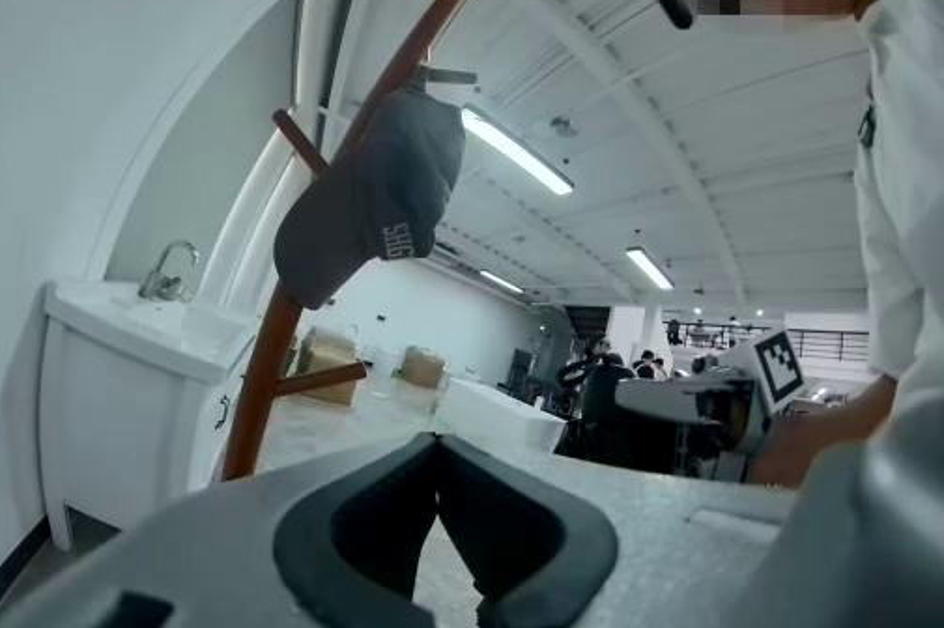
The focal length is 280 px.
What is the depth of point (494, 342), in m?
5.32
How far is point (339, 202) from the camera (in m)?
0.22
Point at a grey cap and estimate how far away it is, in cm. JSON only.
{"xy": [380, 200], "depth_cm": 23.0}
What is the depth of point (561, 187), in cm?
223.5
